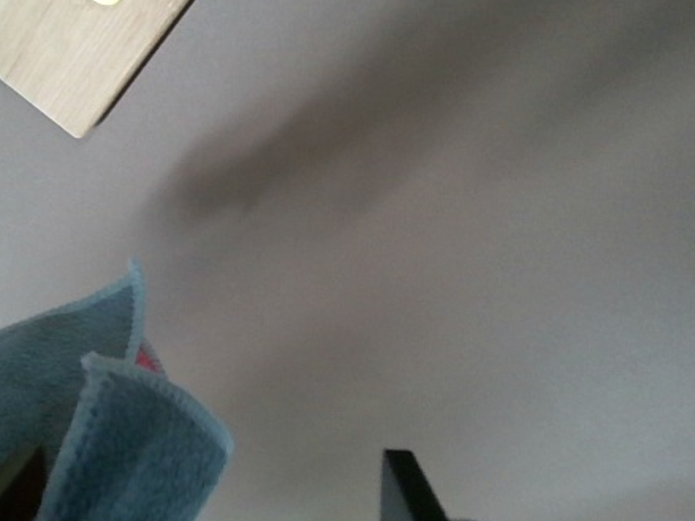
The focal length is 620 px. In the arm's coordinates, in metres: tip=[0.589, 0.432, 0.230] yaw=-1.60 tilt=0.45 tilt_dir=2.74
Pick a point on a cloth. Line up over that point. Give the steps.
Cloth: at (136, 453)
Going straight down, the gripper lands at: (222, 450)
Error right in the picture: about -0.017 m
Error up in the picture: about 0.015 m
Picture right, in the arm's axes = (cos(yaw), sin(yaw)) = (cos(-1.60), sin(-1.60)) = (-0.029, -1.000)
Picture up, in the arm's axes = (-sin(yaw), cos(yaw)) = (1.000, -0.029)
Move = error right * picture right + error up * picture up = -0.017 * (-0.029, -1.000) + 0.015 * (1.000, -0.029) = (0.015, 0.017) m
New position = tip + move = (0.589, 0.432) + (0.015, 0.017) = (0.604, 0.449) m
Distance to move = sqrt(0.015^2 + 0.017^2) = 0.023 m
Lined up already (within 0.02 m)? 0.023 >= 0.02, so no
